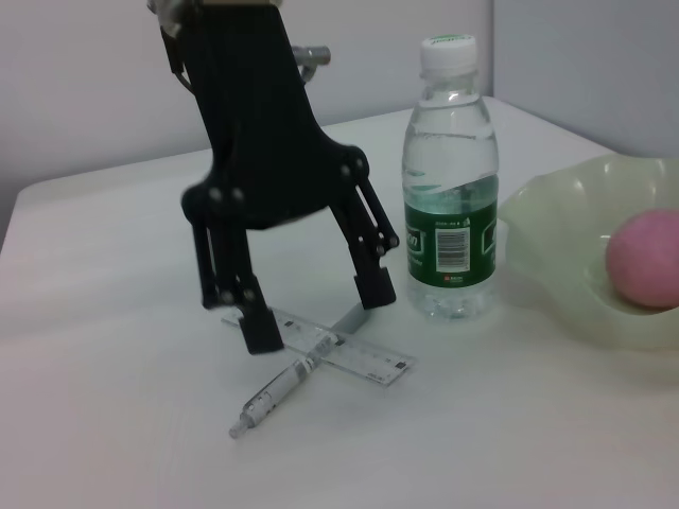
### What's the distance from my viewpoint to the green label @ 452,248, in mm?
399 mm

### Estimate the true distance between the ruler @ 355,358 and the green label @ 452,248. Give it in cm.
9.2 cm

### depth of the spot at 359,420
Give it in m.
0.358 m

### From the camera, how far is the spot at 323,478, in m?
0.325 m

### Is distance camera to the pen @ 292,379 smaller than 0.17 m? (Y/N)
N

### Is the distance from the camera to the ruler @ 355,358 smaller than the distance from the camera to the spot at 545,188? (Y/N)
Y

